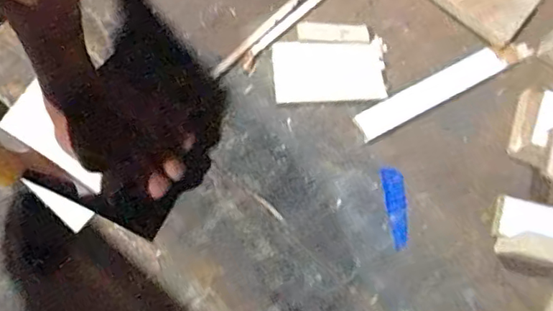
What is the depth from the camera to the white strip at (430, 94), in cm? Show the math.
Edge pixels: (358, 129), (499, 56)
Real span across the line of sight ≈ 16.2 cm
Apparent span = √((499 − 358)² + (129 − 56)²) = 159 px
Focal length ≈ 540 px
Depth = focal length × real span ÷ apparent span = 540 × 16.2 ÷ 159 = 55.0 cm
